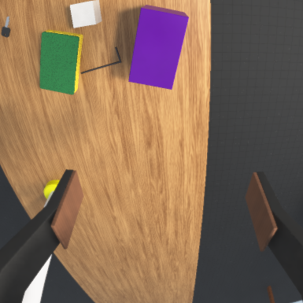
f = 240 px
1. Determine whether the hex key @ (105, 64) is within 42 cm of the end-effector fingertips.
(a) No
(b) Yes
(b) Yes
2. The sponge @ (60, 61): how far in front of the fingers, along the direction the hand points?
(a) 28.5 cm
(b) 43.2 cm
(a) 28.5 cm
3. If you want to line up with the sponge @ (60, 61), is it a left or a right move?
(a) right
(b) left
(b) left
